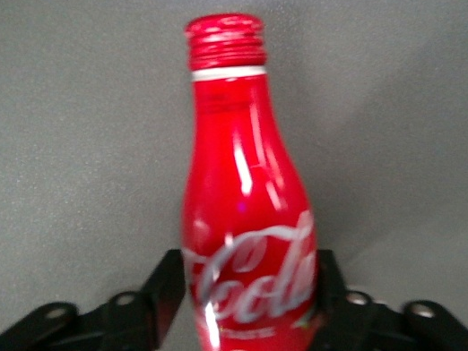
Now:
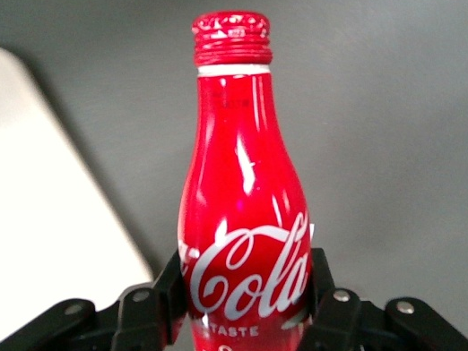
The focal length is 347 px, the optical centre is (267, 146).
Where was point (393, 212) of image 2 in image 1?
[403, 169]
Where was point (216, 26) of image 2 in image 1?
moved
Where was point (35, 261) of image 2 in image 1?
out of view
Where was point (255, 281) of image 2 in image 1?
moved
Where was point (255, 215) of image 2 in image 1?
moved
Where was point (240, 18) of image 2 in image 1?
moved
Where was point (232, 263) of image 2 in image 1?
moved
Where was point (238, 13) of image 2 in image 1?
moved
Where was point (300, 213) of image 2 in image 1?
moved
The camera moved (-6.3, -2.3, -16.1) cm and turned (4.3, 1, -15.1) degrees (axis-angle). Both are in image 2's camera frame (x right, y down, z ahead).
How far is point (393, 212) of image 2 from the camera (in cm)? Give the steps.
Same point in image 1: (403, 169)
Lens distortion: small
With the camera's turn undone = (403, 169) rotated by (-4.3, -1, 15.1) degrees = (384, 229)
Parallax in y = 229 - 212 = 17 px
Pixels from centre = 229 - 146 = 83 px
Depth = (focal length · move down - pixels from centre · move ahead) / parallax = (347 · (-2.3) - 83 · (-16.1)) / 17 = (-798.1 - (-1336.3)) / 17 = 538.2 / 17 = 31.7 cm
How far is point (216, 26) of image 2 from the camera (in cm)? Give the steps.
Same point in image 1: it moved, so can't triangulate
Depth ≈ 10.8 cm
